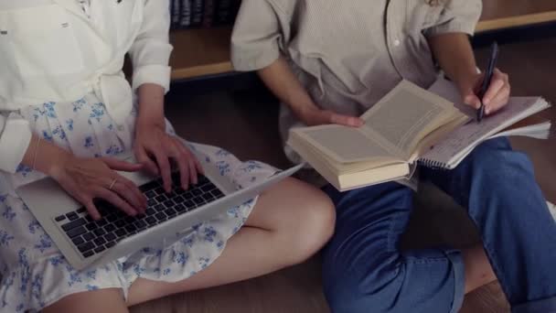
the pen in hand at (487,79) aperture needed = 1.1cm
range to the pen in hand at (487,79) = 156.7cm
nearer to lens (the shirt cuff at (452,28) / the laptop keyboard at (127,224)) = the laptop keyboard
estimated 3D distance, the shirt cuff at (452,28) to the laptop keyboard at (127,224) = 67.4cm
